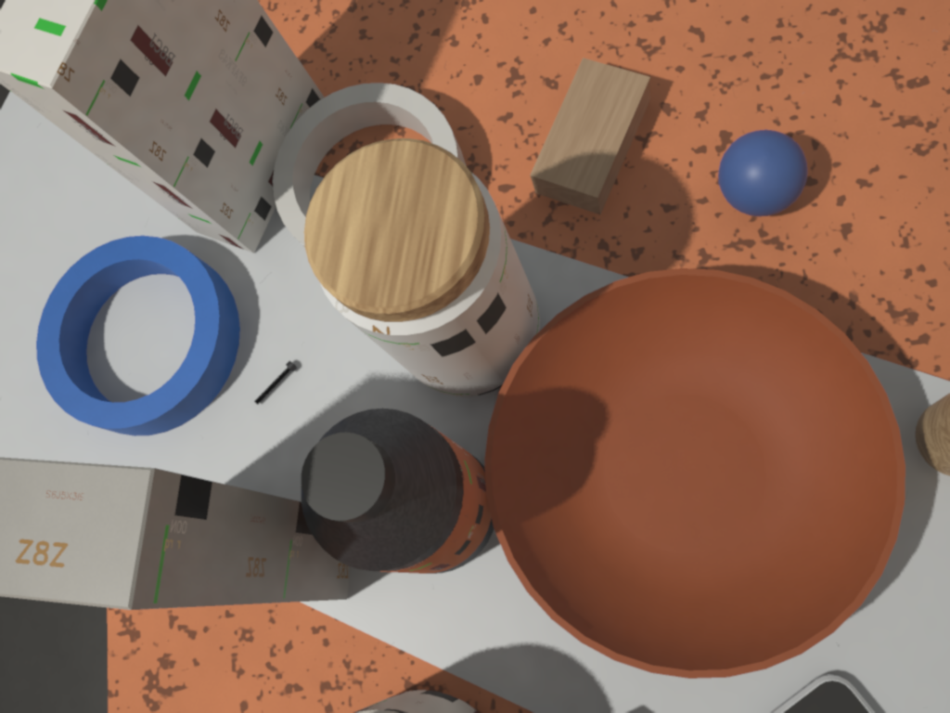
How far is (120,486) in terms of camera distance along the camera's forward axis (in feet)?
0.869

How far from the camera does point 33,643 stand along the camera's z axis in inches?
48.48

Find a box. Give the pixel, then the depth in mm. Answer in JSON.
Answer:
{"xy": [153, 540], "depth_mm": 266}

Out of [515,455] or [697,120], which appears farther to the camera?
[697,120]

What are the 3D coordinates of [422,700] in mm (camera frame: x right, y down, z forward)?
(-22, 144, 382)

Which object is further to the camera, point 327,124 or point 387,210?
point 327,124

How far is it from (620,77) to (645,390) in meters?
0.156

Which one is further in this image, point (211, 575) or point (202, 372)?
point (202, 372)

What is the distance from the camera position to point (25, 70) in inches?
12.93

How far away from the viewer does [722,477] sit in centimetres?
41.0

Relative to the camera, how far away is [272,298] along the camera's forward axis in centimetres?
48.0

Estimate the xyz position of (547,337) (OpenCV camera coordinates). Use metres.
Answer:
(0.033, -0.009, 0.407)

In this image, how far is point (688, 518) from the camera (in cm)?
40.9

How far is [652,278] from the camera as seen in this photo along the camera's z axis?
40.2 cm

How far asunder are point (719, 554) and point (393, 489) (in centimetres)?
16.5

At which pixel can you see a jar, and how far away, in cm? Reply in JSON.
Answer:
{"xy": [422, 265], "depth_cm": 31.4}

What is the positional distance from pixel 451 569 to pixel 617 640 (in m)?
0.085

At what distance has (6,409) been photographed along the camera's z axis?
49.5 cm

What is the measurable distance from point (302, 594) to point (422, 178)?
18.0cm
